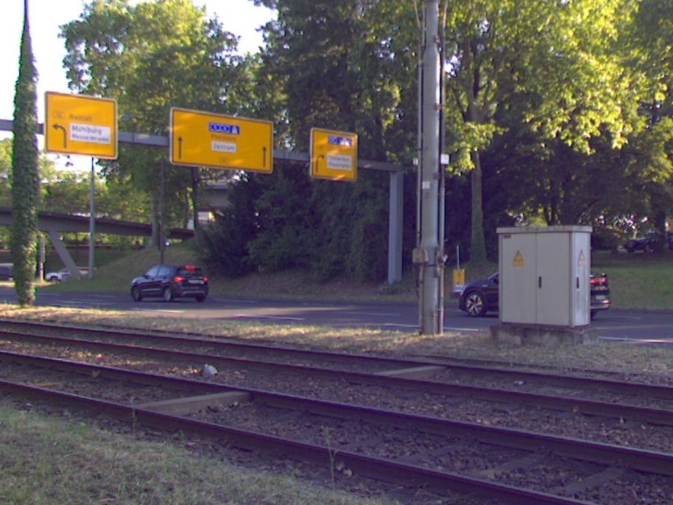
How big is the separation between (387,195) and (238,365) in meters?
33.0

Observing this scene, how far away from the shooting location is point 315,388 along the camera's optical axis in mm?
10891

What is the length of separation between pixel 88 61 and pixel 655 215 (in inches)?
1741

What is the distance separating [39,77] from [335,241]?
2195cm

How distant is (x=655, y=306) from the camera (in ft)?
97.1

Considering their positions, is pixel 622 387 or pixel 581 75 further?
pixel 581 75

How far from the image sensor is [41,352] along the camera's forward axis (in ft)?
51.3

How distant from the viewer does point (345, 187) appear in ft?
153

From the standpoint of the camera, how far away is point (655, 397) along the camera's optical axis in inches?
379

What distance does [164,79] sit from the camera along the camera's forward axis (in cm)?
5357

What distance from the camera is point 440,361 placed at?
42.8 feet

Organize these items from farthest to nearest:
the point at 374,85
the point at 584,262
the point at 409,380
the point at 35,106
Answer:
the point at 374,85 > the point at 35,106 > the point at 584,262 > the point at 409,380

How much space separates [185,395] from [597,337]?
20.2 feet

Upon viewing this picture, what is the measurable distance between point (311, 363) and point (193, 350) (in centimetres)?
325

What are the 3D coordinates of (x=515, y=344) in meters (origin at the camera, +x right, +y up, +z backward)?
(2.74, -1.36, -13.13)

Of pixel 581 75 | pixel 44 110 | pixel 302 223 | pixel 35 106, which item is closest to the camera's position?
pixel 35 106

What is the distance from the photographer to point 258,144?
34.9m

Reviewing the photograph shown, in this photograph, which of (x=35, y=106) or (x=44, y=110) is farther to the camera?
(x=44, y=110)

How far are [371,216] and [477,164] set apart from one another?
19.0ft

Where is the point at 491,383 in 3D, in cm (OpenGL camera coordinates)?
(201, -164, -1116)

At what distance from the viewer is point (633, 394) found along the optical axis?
9.83m

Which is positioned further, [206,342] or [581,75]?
[581,75]

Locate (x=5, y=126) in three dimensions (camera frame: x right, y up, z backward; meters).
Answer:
(-10.44, 3.89, -28.84)
